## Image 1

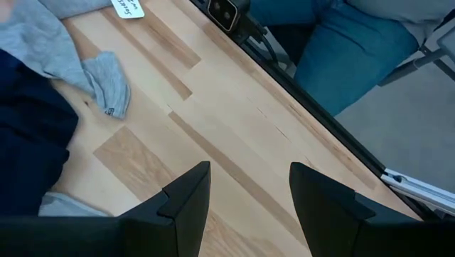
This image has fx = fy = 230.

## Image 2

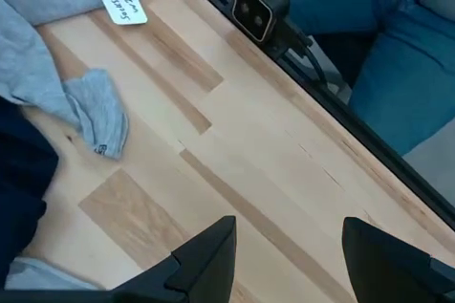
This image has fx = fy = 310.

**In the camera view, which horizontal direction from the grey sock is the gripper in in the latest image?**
right

